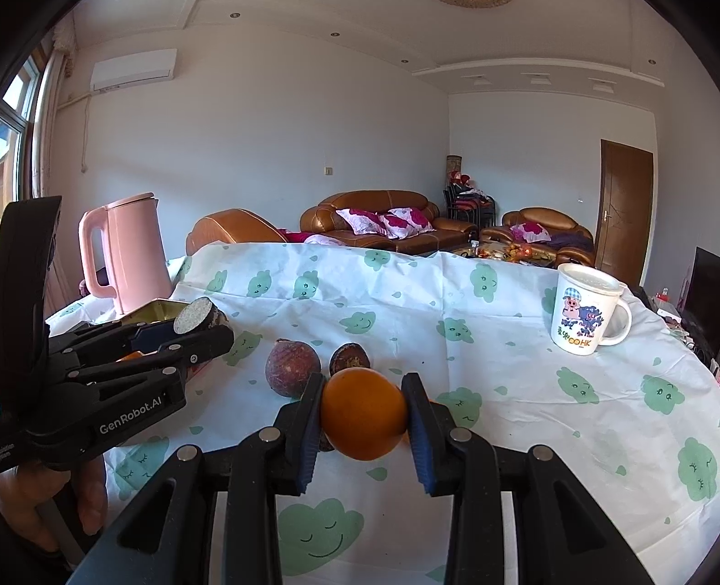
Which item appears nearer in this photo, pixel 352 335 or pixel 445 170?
pixel 352 335

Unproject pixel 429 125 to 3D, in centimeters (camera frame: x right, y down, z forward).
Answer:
(107.2, -265.6, 375.2)

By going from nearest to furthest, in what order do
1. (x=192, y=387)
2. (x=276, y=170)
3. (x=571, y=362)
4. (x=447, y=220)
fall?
1. (x=192, y=387)
2. (x=571, y=362)
3. (x=276, y=170)
4. (x=447, y=220)

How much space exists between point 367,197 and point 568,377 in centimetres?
307.4

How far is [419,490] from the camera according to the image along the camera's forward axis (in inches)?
5.67

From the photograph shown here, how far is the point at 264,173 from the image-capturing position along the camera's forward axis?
243.0cm

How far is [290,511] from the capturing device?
0.129 meters

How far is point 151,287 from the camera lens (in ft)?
1.383

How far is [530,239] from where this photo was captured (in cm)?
286.2

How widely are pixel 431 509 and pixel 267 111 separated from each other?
3.005 metres

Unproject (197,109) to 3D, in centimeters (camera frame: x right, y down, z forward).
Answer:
(-143.8, -166.1, 178.1)

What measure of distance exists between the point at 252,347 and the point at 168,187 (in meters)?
2.373

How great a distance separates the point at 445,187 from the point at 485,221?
0.931 meters

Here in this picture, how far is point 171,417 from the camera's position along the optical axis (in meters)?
0.191

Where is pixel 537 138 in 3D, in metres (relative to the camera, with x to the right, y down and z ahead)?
(2.621, -2.358, 3.098)

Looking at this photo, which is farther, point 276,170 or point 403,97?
point 403,97

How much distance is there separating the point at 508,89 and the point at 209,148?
4.269 m

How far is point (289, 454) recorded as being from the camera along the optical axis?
66mm

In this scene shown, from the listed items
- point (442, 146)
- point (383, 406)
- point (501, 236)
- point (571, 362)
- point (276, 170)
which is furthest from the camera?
point (442, 146)

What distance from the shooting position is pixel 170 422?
18.6cm

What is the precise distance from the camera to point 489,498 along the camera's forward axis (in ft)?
0.149

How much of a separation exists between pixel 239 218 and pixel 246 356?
1.345 meters

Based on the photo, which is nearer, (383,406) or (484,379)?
(383,406)
